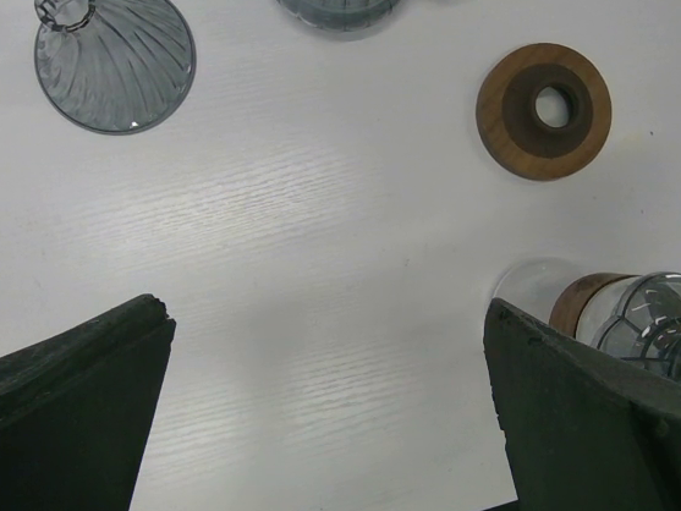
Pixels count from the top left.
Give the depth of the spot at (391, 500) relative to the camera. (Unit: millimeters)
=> 390 millimeters
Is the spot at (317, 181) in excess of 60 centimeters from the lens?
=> No
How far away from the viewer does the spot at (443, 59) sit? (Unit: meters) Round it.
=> 0.39 meters
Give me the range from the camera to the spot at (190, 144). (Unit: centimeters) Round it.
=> 37 centimeters
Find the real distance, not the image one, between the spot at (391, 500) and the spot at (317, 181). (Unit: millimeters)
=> 239 millimeters
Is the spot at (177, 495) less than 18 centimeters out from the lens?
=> No
